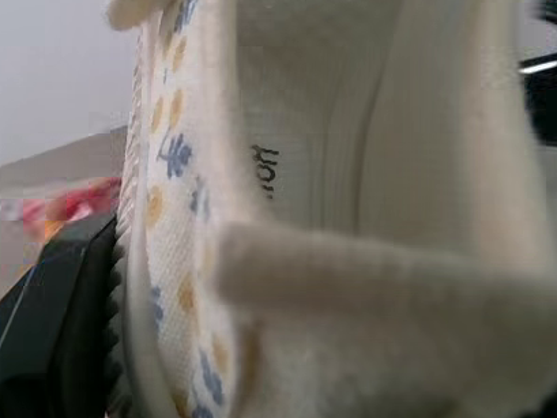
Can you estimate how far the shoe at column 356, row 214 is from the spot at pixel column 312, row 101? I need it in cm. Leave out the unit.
2.5

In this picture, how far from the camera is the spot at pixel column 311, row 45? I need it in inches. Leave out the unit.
4.3

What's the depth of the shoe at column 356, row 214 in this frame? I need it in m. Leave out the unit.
0.105

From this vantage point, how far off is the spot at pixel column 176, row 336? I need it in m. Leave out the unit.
0.063

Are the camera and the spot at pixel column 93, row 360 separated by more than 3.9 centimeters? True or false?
True

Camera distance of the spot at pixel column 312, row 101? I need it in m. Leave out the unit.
0.111

